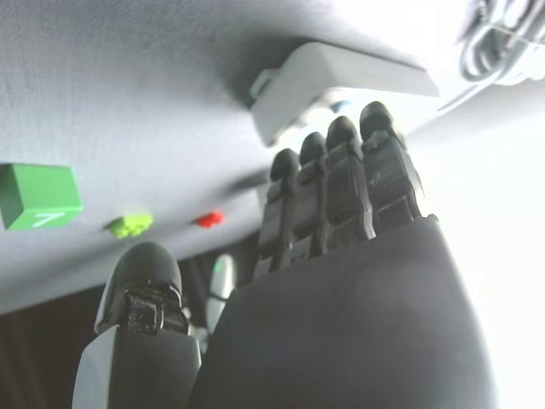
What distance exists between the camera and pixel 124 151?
0.516ft

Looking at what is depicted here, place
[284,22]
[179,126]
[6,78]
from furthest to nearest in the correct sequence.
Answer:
[179,126], [284,22], [6,78]

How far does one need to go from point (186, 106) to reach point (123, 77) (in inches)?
1.49

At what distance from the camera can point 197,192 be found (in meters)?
0.283

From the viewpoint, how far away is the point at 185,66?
11.7 centimetres

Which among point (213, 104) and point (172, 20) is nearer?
point (172, 20)

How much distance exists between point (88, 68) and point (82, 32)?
15 mm

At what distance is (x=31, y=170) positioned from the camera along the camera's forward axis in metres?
0.130

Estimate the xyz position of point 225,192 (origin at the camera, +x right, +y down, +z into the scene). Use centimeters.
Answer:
(-7.4, -2.3, 32.3)

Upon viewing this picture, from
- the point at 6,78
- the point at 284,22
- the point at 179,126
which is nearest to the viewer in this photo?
the point at 6,78

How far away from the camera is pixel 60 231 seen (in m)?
0.227

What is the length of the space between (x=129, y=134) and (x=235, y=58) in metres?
0.069

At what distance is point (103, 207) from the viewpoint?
0.717 ft

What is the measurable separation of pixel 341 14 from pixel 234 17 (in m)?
0.053

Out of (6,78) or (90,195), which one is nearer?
(6,78)

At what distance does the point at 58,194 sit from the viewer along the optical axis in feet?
0.448

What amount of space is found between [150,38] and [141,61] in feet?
0.037

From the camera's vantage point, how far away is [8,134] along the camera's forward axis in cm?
10.7

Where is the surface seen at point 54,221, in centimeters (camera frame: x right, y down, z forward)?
(-12.4, 0.5, 14.5)

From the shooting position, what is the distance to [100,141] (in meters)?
0.140

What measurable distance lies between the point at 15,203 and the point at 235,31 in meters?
0.126

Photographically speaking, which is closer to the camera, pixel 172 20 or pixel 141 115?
pixel 172 20

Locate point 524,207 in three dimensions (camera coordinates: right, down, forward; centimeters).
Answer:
(49.5, -1.0, 57.1)
